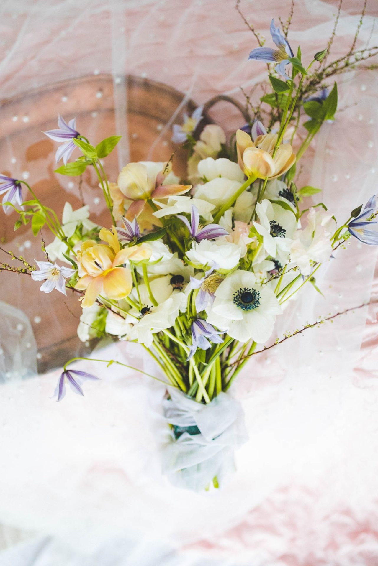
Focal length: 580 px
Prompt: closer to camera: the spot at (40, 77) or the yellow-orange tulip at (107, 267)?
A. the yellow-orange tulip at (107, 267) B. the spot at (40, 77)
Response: A

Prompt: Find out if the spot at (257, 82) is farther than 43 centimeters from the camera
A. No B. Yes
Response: B

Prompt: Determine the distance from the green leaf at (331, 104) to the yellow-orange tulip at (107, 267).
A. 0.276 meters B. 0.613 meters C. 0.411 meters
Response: C

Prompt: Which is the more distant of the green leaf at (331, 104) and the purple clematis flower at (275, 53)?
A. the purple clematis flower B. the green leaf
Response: B

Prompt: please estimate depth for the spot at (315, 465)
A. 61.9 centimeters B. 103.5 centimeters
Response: B

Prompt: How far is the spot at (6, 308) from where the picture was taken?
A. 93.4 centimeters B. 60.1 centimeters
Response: A

